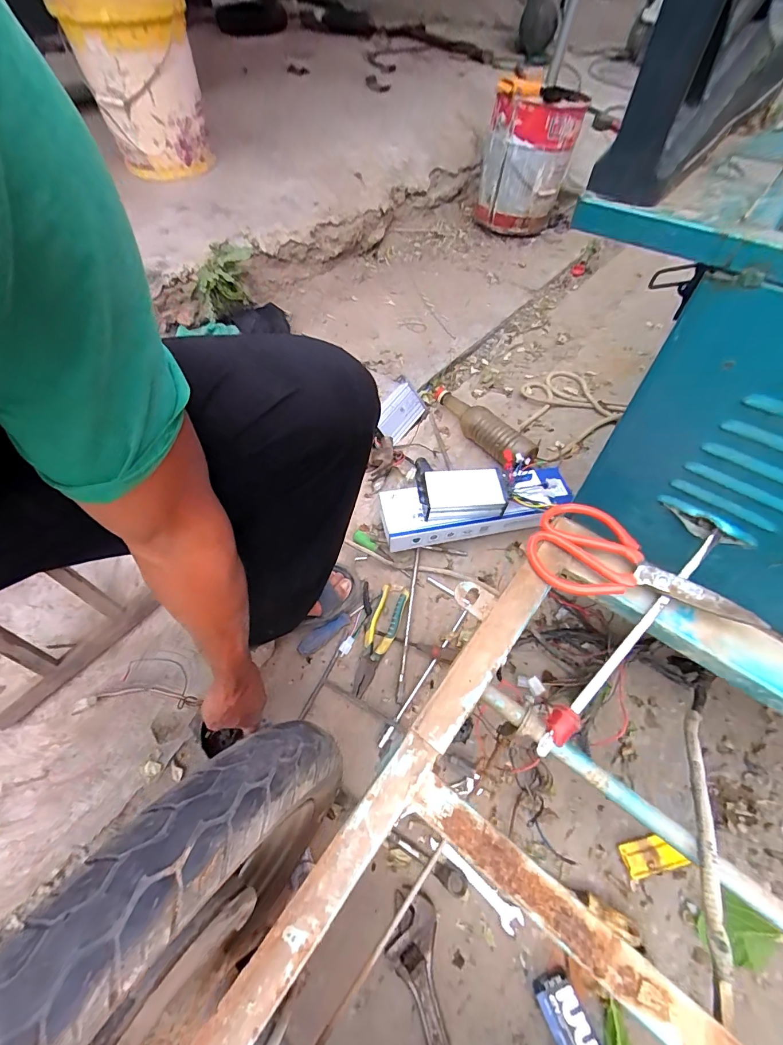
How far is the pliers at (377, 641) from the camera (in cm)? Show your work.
Edges: (390, 588), (353, 695)
True span across the view ≈ 20.0 cm
Span in the image = √((390 - 353)² + (695 - 588)²) = 113 px
Focal length ≈ 410 px
Distance = focal length · true span / span in the image = 410 · 20.0 / 113 = 72.6 cm
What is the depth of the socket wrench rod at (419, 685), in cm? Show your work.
Edges: (466, 611), (380, 747)
True span across the view ≈ 27.3 cm
Span in the image = √((466 - 380)² + (747 - 611)²) = 161 px
Distance = focal length · true span / span in the image = 410 · 27.3 / 161 = 69.5 cm
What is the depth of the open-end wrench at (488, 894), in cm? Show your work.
Edges: (445, 844), (517, 931)
True span across the view ≈ 15.2 cm
Span in the image = √((517 - 445)² + (931 - 844)²) = 113 px
Distance = focal length · true span / span in the image = 410 · 15.2 / 113 = 55.2 cm
